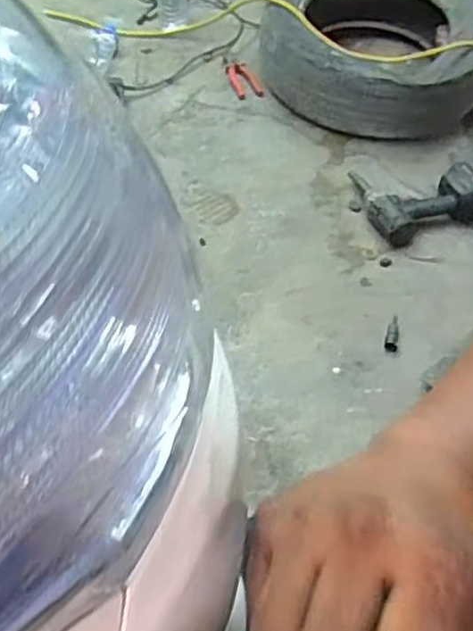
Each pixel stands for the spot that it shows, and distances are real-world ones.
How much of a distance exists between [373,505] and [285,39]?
1361mm

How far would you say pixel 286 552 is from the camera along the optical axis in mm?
268

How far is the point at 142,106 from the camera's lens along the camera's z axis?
59.91 inches

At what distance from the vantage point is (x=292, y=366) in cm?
115.2

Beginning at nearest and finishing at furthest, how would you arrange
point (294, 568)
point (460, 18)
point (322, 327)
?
point (294, 568), point (322, 327), point (460, 18)

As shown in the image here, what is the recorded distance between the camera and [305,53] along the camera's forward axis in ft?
4.751

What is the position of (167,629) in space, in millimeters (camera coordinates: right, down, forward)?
(-29, 129, 293)

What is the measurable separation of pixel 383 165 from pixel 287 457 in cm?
69.4

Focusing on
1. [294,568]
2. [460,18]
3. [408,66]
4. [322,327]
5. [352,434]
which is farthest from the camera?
[460,18]

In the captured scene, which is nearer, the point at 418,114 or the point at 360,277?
the point at 360,277

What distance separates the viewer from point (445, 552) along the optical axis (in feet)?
0.806

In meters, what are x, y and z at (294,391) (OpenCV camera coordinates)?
(0.093, 0.120, 1.122)

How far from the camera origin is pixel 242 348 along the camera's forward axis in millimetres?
1171

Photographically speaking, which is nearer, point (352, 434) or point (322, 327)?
point (352, 434)

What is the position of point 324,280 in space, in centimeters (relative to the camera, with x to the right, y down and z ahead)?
(15.9, -6.5, 126.5)

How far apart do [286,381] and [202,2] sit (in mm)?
1141

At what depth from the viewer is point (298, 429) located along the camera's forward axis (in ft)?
3.555

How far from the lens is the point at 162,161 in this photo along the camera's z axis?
1405mm

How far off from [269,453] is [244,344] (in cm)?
19.7

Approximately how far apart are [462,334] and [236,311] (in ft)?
1.263

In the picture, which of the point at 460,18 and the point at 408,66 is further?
the point at 460,18

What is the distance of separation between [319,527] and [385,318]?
987mm

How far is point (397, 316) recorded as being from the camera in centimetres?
121.6
